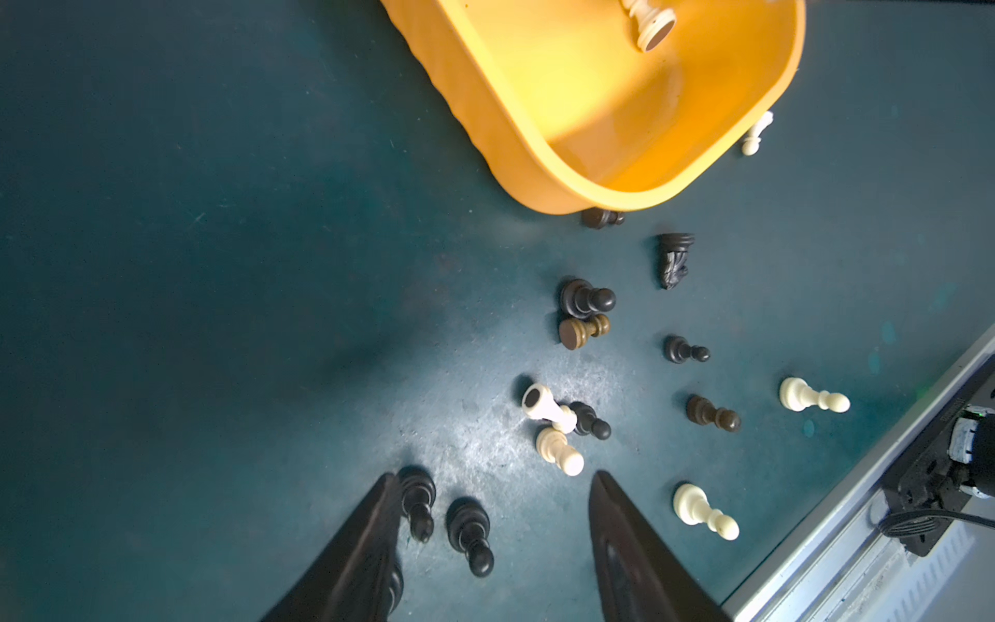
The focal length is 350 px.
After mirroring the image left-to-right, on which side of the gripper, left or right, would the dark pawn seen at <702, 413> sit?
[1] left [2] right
[1]
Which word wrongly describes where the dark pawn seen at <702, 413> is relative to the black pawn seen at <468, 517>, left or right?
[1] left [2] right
[1]
